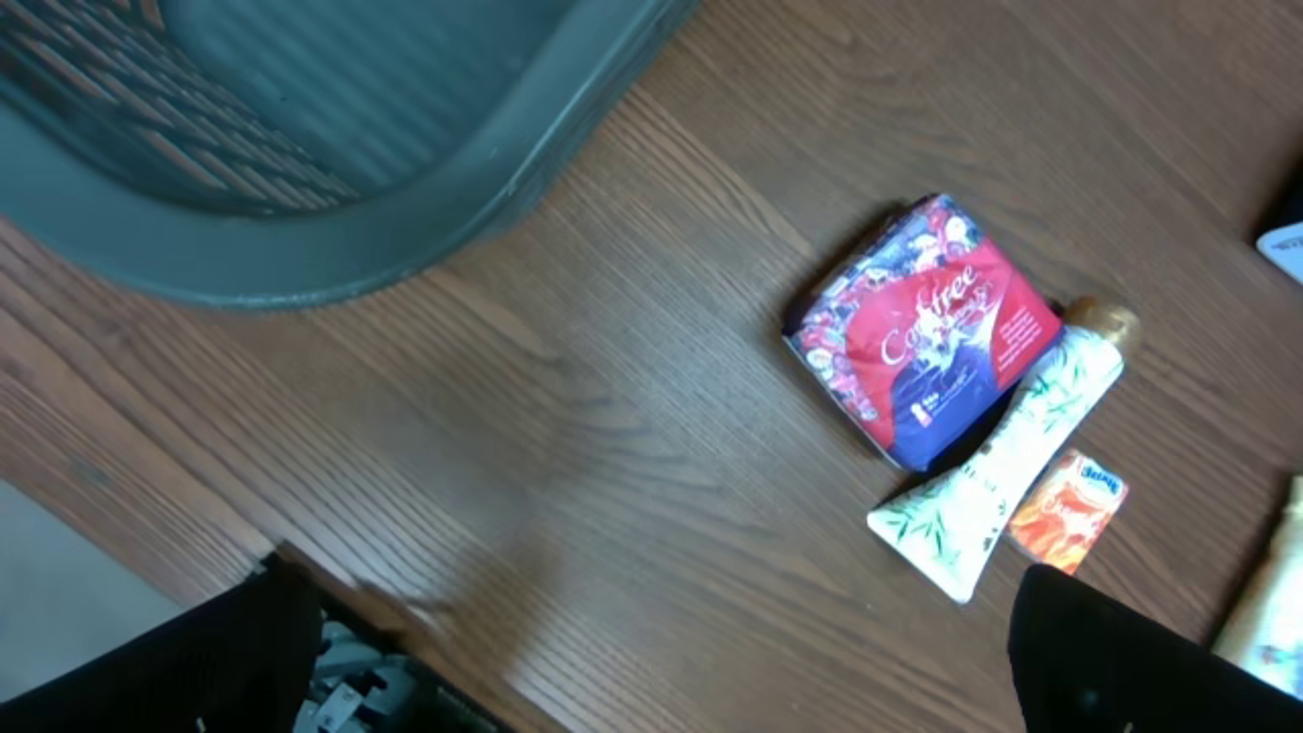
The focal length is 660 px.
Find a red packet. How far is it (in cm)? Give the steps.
Location: (1069, 508)
Opposite edges: (1034, 558), (1099, 464)
Span in the image = √((1099 − 1034)² + (558 − 464)²) = 114 px
Real span ≈ 7.5 cm
Depth = focal length × real span / span in the image = 660 × 7.5 / 114 = 43.4 cm
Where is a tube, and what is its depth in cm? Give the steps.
Location: (943, 522)
Opposite edges: (913, 562), (1126, 310)
Span in the image = √((1126 − 913)² + (562 − 310)²) = 330 px
Real span ≈ 21.6 cm
Depth = focal length × real span / span in the image = 660 × 21.6 / 330 = 43.2 cm
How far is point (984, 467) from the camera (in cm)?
40.0
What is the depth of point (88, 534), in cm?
38.4
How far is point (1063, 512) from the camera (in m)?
0.43
